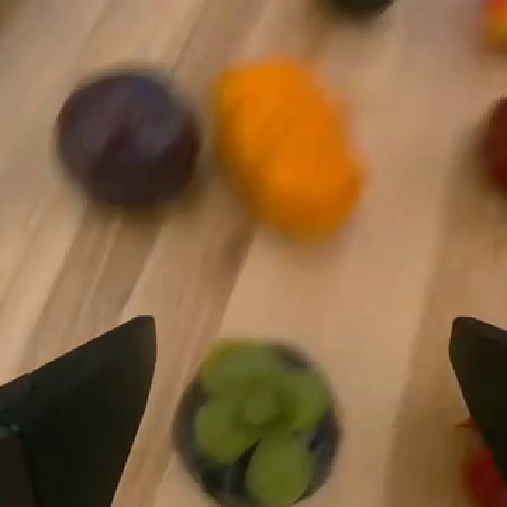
> The green-capped fruit at x=257, y=423: how far above or below the gripper axis, as the wrist camera sees it (centimetres)? Use a full sentence.
In the gripper frame, the vertical correction needed to align with the green-capped fruit at x=257, y=423 is 3.8 centimetres down.
> Tell me which way, left or right, the TCP should go for the green-capped fruit at x=257, y=423. Use a full sentence.
The side of the gripper that the green-capped fruit at x=257, y=423 is on is the left.
> Along the direction of approach, how far does the green-capped fruit at x=257, y=423 lie ahead of the tips (centimetres)? Use a full sentence.
The approach-axis offset between the TCP and the green-capped fruit at x=257, y=423 is 1.6 centimetres.
